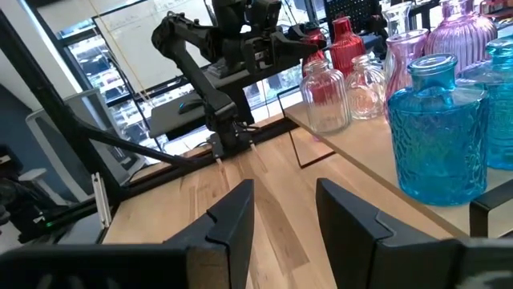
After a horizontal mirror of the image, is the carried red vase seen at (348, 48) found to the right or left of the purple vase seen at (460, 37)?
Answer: Right.
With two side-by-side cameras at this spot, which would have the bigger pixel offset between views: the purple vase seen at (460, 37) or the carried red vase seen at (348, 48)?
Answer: The purple vase.
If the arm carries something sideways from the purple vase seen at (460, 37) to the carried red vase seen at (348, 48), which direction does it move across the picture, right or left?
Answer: Left.
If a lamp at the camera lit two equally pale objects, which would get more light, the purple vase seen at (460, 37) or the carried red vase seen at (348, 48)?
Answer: The purple vase.
